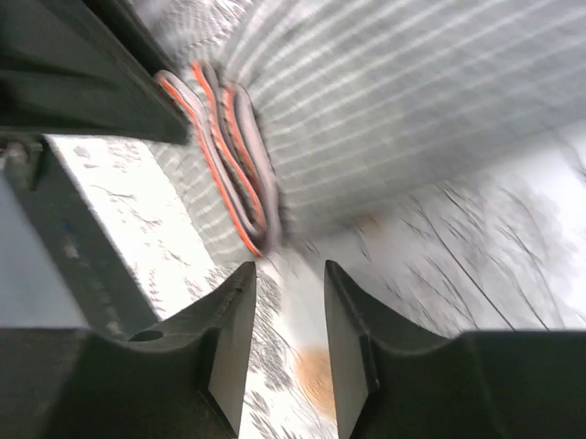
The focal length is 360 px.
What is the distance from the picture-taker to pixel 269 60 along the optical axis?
5.41 inches

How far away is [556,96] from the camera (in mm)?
98

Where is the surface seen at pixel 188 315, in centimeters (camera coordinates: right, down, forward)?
(-2.6, 2.3, 8.8)

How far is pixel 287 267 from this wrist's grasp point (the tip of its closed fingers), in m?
0.03

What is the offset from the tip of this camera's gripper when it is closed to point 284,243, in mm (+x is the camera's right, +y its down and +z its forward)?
(-3, -10, 21)

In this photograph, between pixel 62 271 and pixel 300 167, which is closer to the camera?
pixel 300 167

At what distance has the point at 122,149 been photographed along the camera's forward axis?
228 millimetres

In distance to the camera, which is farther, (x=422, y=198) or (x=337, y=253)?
(x=337, y=253)

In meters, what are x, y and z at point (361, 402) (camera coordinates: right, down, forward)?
(0.013, 0.035, 0.070)

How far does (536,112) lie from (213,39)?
0.13 m

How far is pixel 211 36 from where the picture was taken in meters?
0.16

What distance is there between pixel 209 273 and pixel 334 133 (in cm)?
12.0

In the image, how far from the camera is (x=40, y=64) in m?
0.13

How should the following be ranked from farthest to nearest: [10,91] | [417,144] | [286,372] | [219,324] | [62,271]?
[62,271], [286,372], [10,91], [417,144], [219,324]

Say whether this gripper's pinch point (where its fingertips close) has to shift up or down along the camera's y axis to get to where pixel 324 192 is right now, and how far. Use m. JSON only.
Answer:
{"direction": "up", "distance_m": 0.031}

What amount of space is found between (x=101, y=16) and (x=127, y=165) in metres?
0.11

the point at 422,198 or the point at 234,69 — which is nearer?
the point at 422,198

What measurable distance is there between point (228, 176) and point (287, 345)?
0.10 metres

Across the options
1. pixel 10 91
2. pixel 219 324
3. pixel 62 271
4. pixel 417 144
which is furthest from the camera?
pixel 62 271

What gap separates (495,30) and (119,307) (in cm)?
30.0

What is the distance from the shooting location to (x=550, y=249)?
112mm

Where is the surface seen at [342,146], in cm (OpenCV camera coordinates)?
(1.8, -2.8, 13.0)

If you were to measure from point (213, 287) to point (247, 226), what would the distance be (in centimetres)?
8.1

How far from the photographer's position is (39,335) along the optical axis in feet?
0.11

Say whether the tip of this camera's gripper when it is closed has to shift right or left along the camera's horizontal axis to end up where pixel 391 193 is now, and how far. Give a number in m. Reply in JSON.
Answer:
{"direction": "right", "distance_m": 0.037}

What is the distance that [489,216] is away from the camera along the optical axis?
119 millimetres

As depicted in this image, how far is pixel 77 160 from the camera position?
0.26 meters
